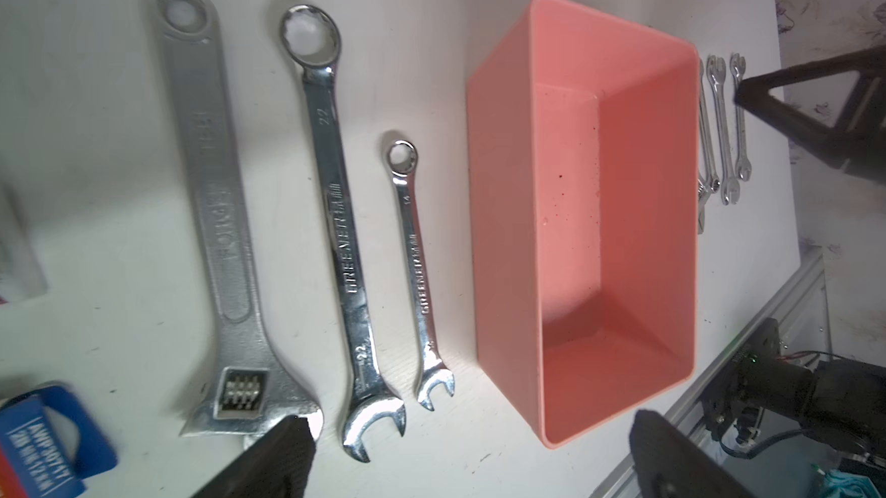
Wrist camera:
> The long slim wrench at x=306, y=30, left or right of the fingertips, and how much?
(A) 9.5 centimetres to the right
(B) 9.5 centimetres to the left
B
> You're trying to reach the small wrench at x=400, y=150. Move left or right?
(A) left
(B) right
A
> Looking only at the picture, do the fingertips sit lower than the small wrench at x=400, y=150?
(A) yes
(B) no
A
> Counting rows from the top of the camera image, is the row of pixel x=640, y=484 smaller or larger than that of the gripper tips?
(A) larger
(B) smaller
A
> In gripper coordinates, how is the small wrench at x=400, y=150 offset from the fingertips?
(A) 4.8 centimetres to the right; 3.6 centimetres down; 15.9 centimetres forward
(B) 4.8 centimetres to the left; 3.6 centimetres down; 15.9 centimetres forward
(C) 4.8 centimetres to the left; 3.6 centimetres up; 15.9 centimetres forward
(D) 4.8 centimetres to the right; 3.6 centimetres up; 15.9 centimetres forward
C
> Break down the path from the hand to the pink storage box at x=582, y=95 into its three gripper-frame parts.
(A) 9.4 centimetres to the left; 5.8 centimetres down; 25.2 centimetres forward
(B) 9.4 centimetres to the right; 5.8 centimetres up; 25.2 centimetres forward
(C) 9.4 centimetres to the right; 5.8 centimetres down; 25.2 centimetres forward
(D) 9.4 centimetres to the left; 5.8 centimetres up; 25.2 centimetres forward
B
